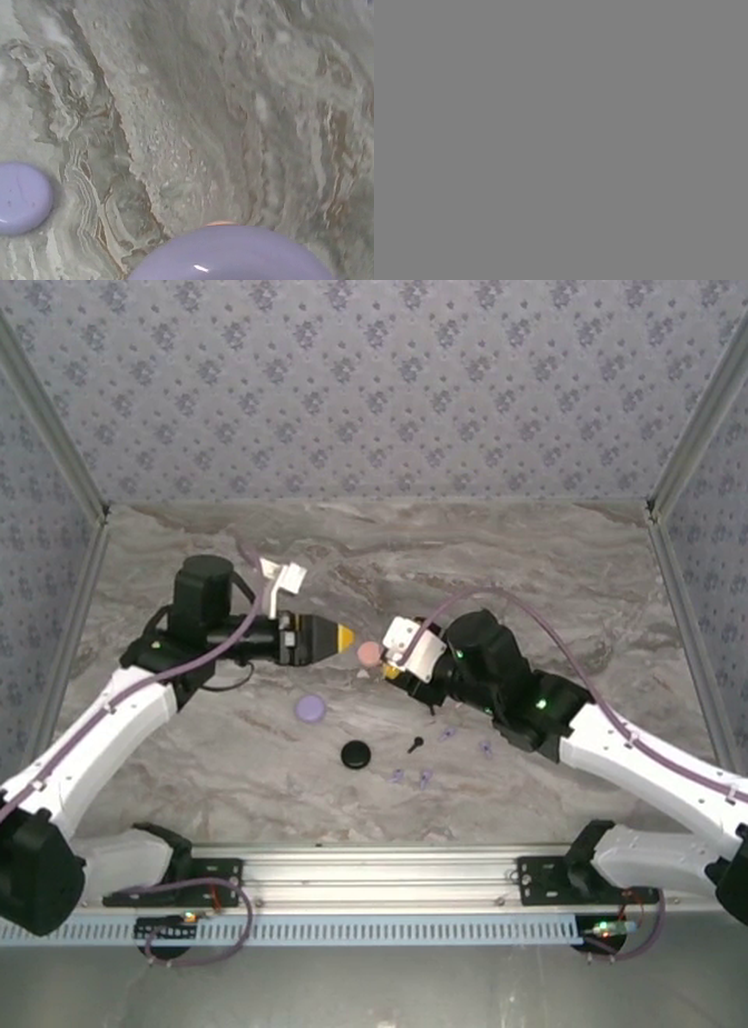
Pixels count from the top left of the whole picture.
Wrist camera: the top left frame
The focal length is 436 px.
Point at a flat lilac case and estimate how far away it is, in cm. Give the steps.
Pixel: (12, 198)
Opposite edges: (11, 162), (11, 235)
Span in the image = 235 − 162 = 73 px
Real span ≈ 4.8 cm
Depth = focal length × real span ÷ span in the image = 436 × 4.8 ÷ 73 = 28.7 cm
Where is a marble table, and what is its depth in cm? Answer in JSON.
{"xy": [202, 72], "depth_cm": 40.8}
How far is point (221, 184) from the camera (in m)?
0.354
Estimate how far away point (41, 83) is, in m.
0.344
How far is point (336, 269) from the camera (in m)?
0.351
